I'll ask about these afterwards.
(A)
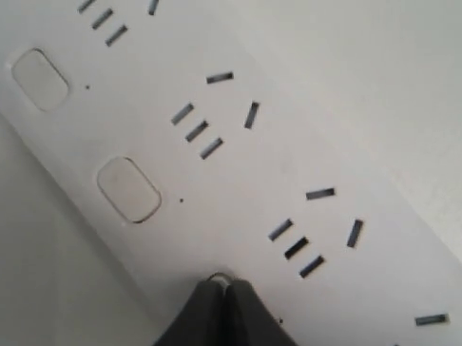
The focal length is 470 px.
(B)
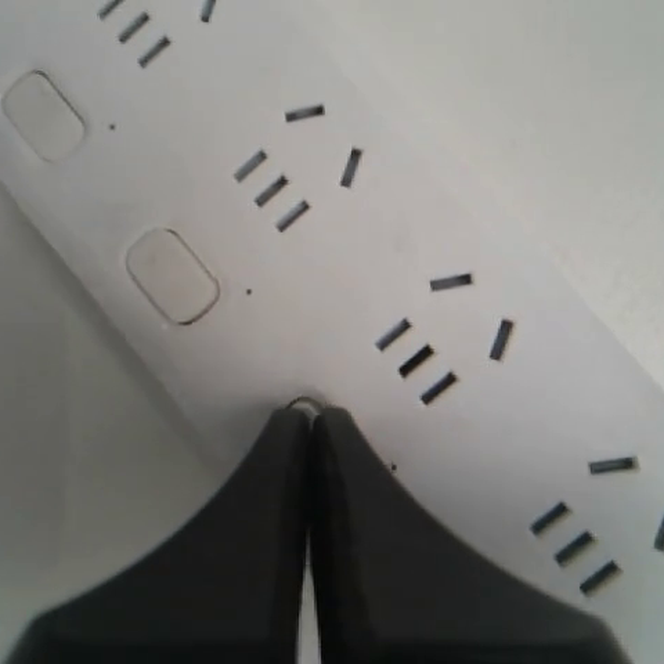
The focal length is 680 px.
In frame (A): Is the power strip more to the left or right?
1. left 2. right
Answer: 1
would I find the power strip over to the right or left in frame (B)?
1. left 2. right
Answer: 1
